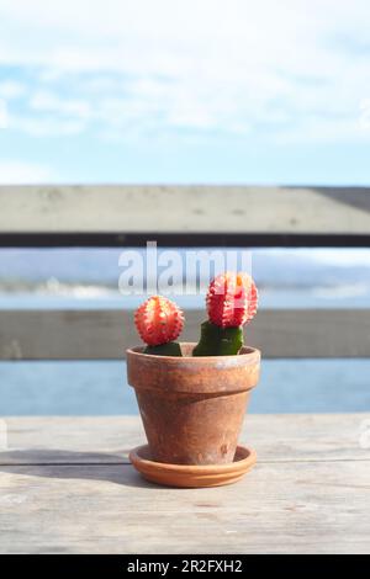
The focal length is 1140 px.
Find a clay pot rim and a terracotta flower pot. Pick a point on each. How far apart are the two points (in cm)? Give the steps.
Clay pot rim: pixel (195, 359), depth ≈ 87.8 cm
Terracotta flower pot: pixel (193, 403), depth ≈ 88.9 cm
Difference across the image ≈ 3.5 cm
Depth difference = 88.9 − 87.8 = 1.1 cm
Straight-line distance = √(difference across the image² + depth difference²) = √(3.5² + 1.1²) = 3.7 cm
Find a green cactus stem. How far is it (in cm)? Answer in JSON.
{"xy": [218, 340], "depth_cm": 90.4}
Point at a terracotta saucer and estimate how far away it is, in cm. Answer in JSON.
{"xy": [193, 471], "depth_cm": 88.4}
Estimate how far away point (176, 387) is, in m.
0.877
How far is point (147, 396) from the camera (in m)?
0.896
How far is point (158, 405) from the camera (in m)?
0.894
